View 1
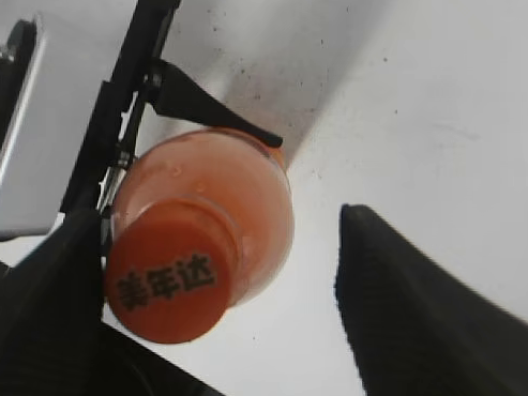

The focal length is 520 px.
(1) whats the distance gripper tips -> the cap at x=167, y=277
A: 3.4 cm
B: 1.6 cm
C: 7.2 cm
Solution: B
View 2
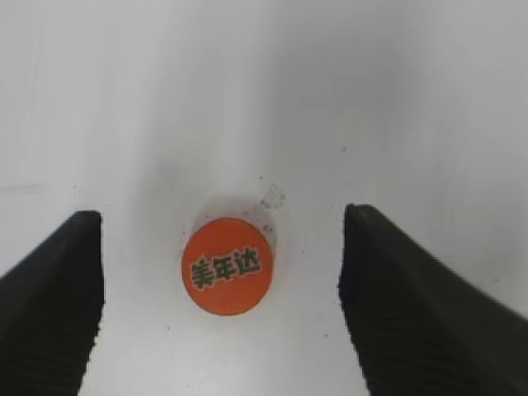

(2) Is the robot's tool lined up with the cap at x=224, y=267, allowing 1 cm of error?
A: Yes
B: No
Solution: B
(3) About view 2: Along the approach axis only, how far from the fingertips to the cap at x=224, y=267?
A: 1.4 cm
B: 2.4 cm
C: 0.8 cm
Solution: B
